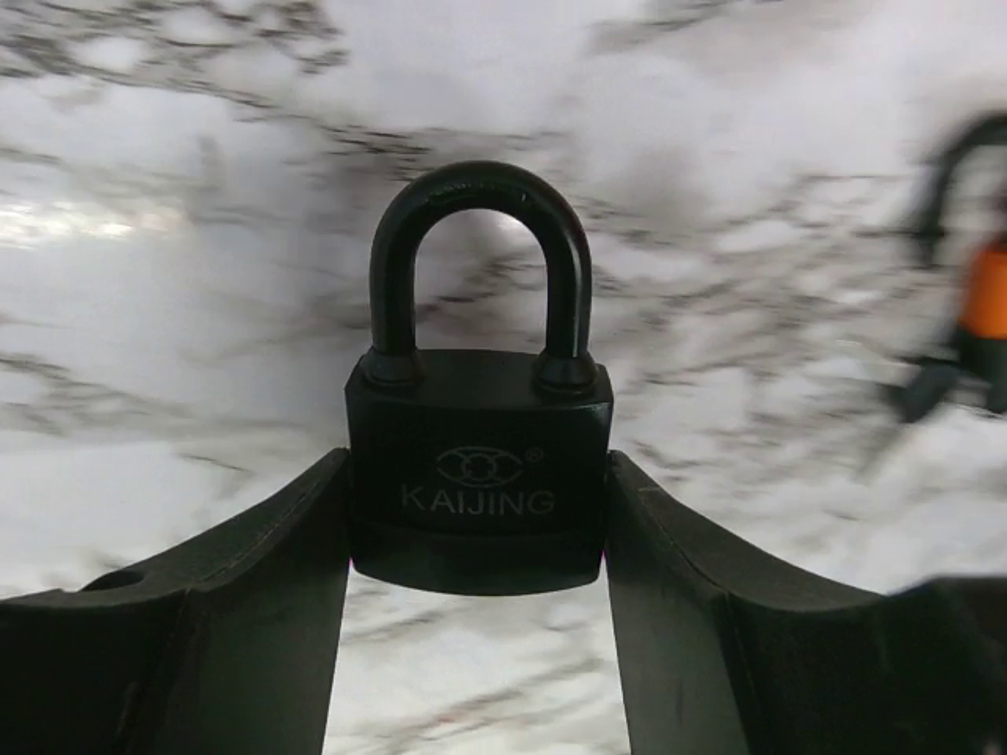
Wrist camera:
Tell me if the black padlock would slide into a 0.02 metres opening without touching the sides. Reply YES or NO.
NO
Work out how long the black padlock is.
approx. 0.085 metres
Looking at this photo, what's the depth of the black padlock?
approx. 0.118 metres
